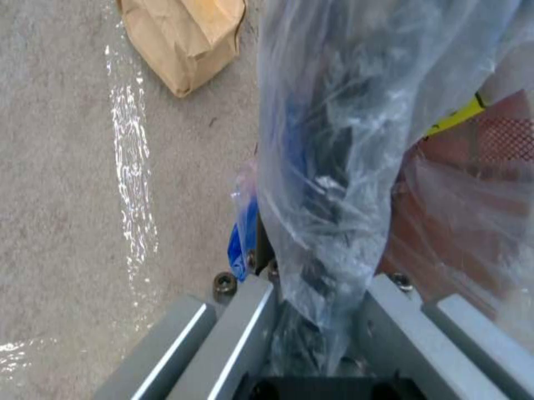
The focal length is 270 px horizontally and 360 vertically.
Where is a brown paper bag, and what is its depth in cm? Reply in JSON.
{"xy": [183, 39], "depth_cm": 30.6}
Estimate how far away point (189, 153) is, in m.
0.374
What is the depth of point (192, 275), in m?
0.385
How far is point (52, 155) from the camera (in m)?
0.336
